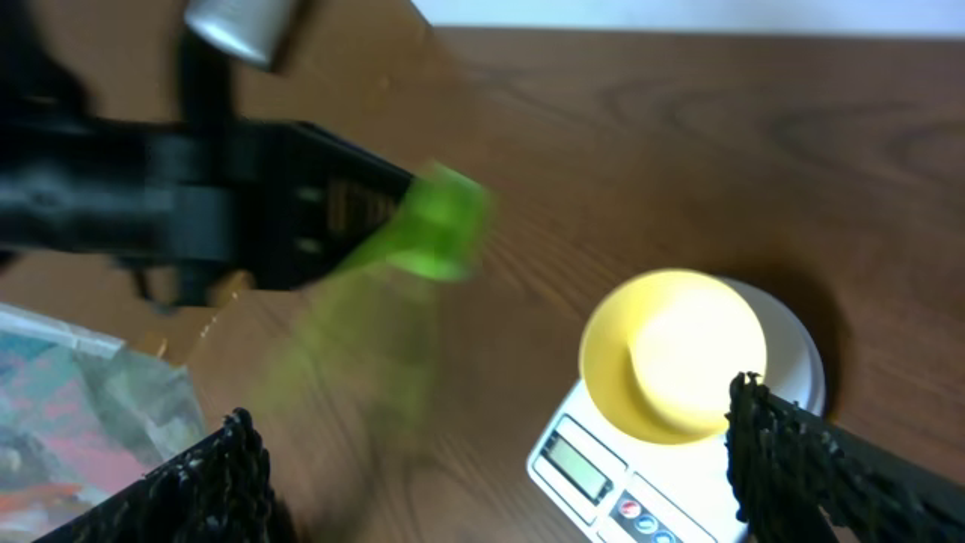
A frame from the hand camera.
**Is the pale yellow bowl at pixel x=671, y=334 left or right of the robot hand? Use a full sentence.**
To center on the pale yellow bowl at pixel x=671, y=334, the arm must translate right.

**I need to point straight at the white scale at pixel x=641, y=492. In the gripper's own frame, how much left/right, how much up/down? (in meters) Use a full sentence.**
To center the white scale at pixel x=641, y=492 on the tool axis, the gripper moves 0.116 meters right and 0.218 meters down.

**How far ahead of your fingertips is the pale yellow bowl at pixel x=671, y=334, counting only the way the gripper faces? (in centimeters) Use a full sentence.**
The pale yellow bowl at pixel x=671, y=334 lies ahead of the gripper tips, along the gripper axis, by 23.9 centimeters.

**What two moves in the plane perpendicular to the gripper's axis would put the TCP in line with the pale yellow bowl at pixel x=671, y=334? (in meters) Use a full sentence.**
To line the gripper up with the pale yellow bowl at pixel x=671, y=334 in its own frame, it should move 0.142 meters right and 0.123 meters down.

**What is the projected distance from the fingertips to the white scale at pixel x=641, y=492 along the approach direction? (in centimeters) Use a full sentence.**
The forward distance from the fingertips along the gripper's axis to the white scale at pixel x=641, y=492 is 17.9 centimeters.

